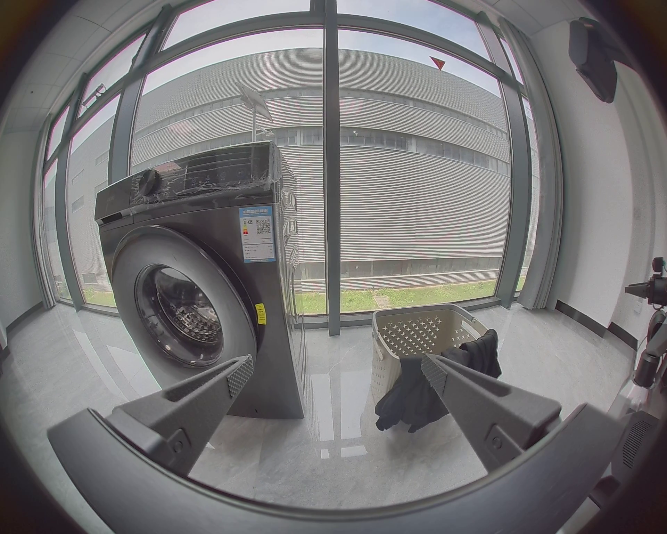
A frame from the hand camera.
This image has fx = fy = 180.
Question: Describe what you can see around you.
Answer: I'm in a bright room with a shiny tiled floor and tall windows that look out on a large building with ribbed walls. A front-loading washing machine stands to the left, and a laundry basket with dark cloth hanging over its edge is on the floor to the right. The two jaws of my gripper reach in from the bottom of the view.

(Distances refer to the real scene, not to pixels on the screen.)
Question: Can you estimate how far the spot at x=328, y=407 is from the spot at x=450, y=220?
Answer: Around 124.9cm, point to point.

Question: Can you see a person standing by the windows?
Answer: No, there's nobody by the windows.

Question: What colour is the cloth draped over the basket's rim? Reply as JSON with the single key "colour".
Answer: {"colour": "black"}

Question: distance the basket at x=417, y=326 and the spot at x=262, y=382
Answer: About 59.0cm apart.

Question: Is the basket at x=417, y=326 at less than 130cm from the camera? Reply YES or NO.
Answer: YES

